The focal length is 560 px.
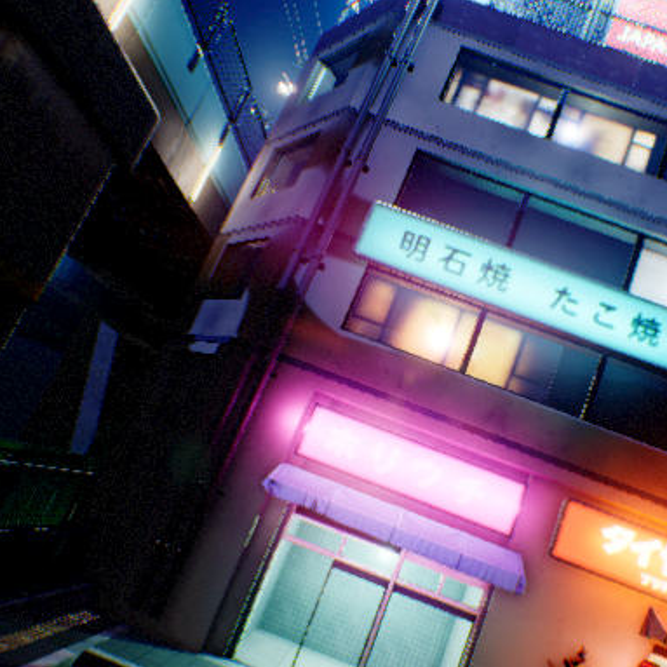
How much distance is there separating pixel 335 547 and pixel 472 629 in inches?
172

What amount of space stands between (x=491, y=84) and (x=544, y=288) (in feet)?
19.1

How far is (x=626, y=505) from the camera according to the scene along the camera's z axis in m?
10.2

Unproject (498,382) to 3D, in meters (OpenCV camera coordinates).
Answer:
(3.66, 1.08, 11.80)

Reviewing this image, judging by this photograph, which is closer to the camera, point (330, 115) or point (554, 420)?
point (554, 420)

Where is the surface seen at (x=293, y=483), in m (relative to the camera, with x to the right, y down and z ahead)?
(-0.73, 2.92, 10.72)

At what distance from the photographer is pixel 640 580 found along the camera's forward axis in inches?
385

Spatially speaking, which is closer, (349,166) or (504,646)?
(504,646)

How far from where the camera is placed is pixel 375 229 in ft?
40.6

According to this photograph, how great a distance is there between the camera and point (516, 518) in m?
10.4

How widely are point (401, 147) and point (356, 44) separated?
4.06m

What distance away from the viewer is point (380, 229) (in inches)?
487

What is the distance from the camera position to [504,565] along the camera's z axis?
978 cm

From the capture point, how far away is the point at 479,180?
513 inches

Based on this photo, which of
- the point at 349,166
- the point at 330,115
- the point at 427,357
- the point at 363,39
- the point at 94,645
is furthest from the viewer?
the point at 363,39

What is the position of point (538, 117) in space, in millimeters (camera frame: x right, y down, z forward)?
(5132, -5280, 13785)

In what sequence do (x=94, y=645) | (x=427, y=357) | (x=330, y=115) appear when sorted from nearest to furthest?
1. (x=94, y=645)
2. (x=427, y=357)
3. (x=330, y=115)

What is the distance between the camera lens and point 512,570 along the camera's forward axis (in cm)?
960

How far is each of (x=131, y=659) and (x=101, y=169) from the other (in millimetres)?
8579

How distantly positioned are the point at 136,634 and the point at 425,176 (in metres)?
11.3

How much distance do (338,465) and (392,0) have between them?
38.2 feet

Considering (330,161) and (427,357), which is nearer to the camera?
(427,357)

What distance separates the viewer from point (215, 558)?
1060 cm
